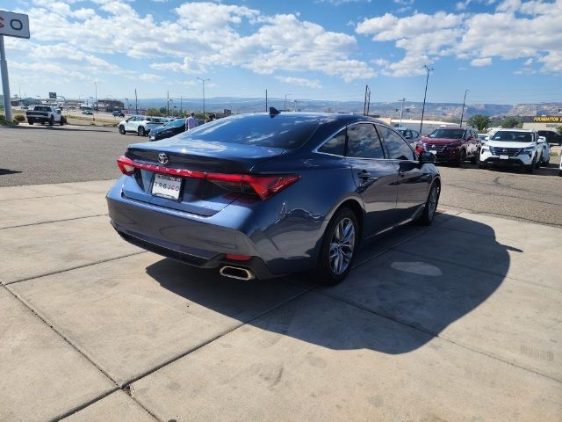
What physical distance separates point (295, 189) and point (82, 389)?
6.19 feet

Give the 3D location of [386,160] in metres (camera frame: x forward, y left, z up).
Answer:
(4.66, -1.19, 0.57)

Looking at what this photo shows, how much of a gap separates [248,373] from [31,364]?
1.29 m

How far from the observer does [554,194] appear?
1053cm

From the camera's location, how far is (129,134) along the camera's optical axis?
33594 millimetres

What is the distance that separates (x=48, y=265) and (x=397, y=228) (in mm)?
3864

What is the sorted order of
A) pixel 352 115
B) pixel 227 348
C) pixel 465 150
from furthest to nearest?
pixel 465 150, pixel 352 115, pixel 227 348

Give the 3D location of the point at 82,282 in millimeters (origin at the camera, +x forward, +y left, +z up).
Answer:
(3617, 1723, -623)

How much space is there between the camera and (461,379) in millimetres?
2574

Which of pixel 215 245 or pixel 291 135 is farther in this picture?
pixel 291 135

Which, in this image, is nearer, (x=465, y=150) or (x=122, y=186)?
(x=122, y=186)

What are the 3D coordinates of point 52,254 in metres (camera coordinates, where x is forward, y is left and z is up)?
(4.21, 2.32, -0.44)

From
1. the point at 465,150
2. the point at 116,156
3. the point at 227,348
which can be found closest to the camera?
the point at 227,348

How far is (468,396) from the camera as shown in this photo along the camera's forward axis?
2420mm

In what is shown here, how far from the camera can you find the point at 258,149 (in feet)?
10.9

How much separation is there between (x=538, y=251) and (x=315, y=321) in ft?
12.3

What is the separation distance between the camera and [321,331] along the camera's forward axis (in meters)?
3.04

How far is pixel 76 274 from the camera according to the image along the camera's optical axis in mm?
3770

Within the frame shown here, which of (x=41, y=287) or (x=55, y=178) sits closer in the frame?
(x=41, y=287)

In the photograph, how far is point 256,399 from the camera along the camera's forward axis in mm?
2289

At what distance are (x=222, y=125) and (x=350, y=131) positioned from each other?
4.29ft

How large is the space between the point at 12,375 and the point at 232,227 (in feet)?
5.02

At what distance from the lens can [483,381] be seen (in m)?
2.57
